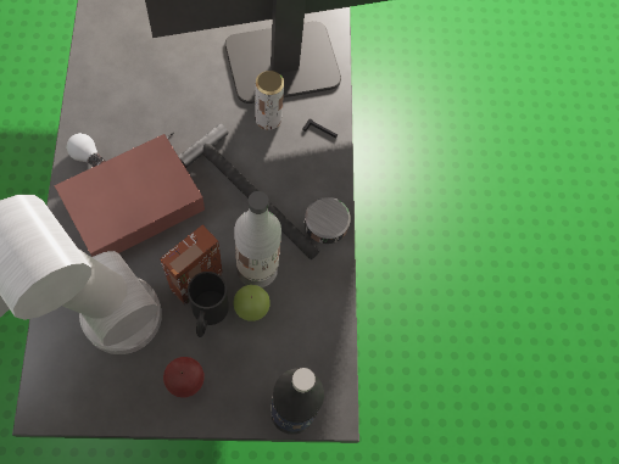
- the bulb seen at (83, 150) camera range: 134 centimeters.
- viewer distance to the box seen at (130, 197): 129 centimeters.
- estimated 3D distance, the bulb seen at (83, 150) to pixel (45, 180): 93 centimeters.
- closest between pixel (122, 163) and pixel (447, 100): Pixel (122, 163).
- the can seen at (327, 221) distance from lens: 133 centimeters.
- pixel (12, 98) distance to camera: 229 centimeters.
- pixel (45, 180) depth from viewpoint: 219 centimeters.
